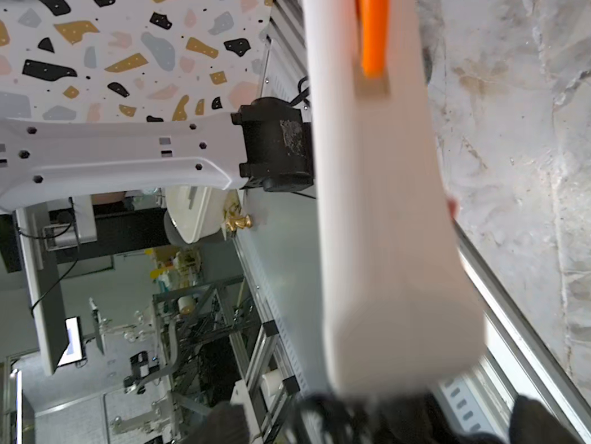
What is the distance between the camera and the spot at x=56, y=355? The distance between the camera and the spot at x=56, y=355 comes out to 849 mm.
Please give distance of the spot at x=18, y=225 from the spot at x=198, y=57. Going straight from the spot at x=18, y=225 to the spot at x=198, y=57 covers 405 mm.
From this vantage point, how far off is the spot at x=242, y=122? In camera coordinates, the spot at x=242, y=122 has a depth of 391 mm.
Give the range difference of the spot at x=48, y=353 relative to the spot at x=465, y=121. The front-to-back separation from the spot at x=465, y=121 back to the spot at x=48, y=353 is 505 mm.
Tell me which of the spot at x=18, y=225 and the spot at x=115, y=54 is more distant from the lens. Comparing the spot at x=18, y=225 with the spot at x=115, y=54, the object at greater depth is the spot at x=18, y=225.
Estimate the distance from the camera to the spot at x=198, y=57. The depth of the spot at x=198, y=57 is 667 mm.
